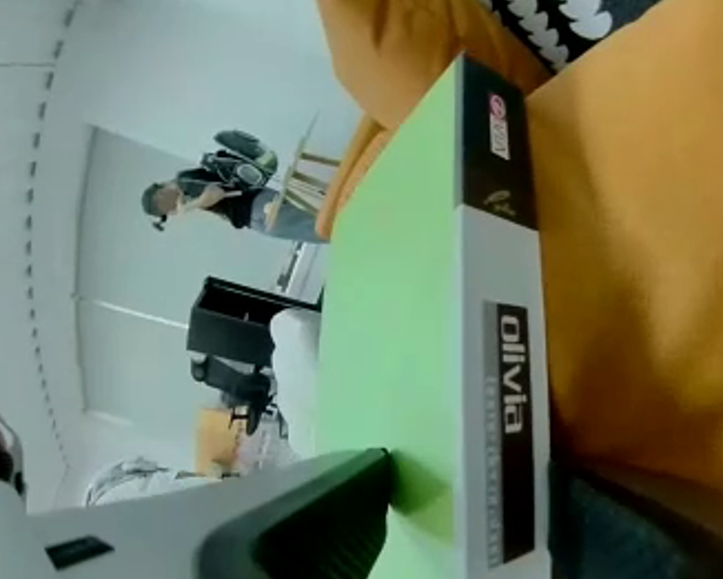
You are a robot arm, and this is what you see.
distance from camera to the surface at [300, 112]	92.8 inches.
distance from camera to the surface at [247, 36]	79.9 inches.
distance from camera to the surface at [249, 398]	125.2 inches.
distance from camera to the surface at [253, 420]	124.2 inches.
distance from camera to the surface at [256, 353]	84.5 inches.
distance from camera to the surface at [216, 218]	115.8 inches.
